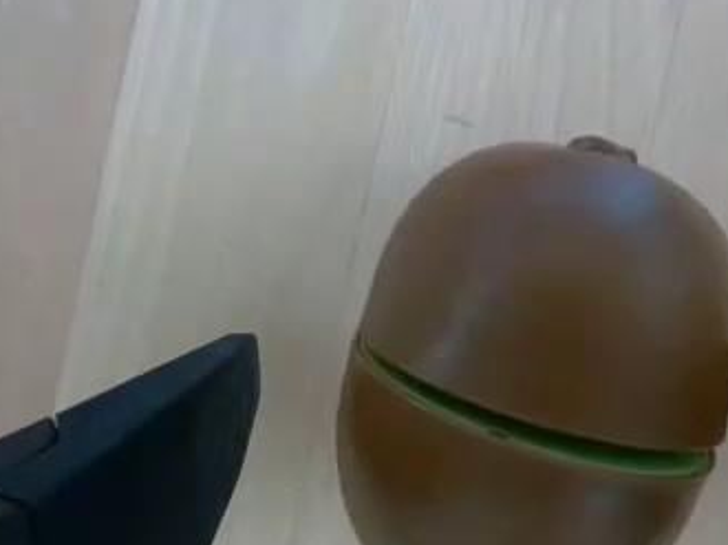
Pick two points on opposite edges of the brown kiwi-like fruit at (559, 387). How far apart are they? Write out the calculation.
Actual size ≈ 4.7 cm
Opposite edges: (363, 324), (720, 440)
Size in the image = sqrt((720 - 363)^2 + (440 - 324)^2) = 375 px
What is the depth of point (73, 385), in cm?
12.2
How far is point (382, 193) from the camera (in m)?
0.122
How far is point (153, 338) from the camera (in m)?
0.122
